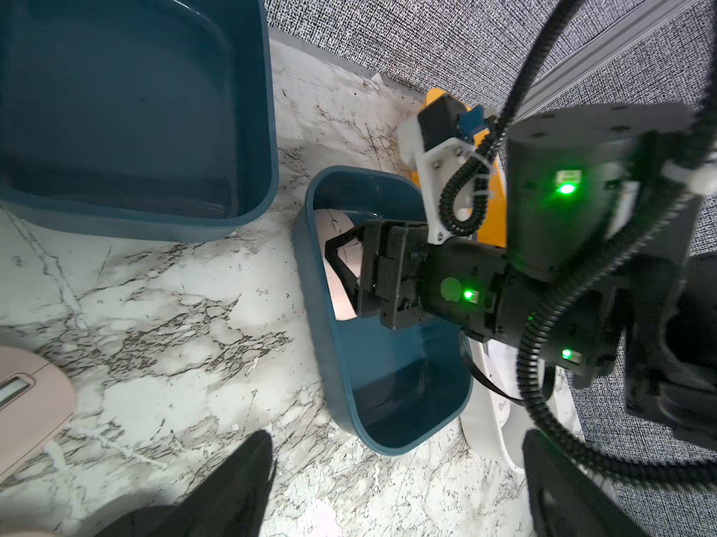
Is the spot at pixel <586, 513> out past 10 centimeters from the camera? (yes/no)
No

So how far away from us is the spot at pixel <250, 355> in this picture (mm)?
About 255 millimeters

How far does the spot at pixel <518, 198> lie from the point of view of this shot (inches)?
About 4.2 inches

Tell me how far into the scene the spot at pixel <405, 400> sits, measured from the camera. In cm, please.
About 31.9 centimeters

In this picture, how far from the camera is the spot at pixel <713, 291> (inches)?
About 4.0 inches

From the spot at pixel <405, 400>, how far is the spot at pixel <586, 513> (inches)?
About 10.9 inches

